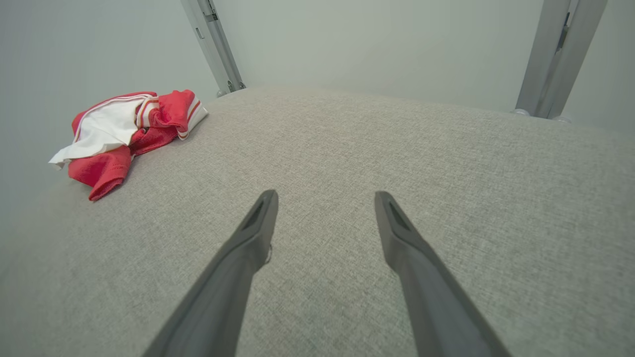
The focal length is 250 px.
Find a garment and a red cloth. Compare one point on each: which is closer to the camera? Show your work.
Garment: at (120, 130), depth ≈ 32.1 cm
Red cloth: at (100, 170), depth ≈ 27.5 cm
Compare the depths: 27.5 < 32.1
Answer: red cloth
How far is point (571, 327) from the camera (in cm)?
9.3
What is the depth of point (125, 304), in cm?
15.4
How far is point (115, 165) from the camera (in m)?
0.272
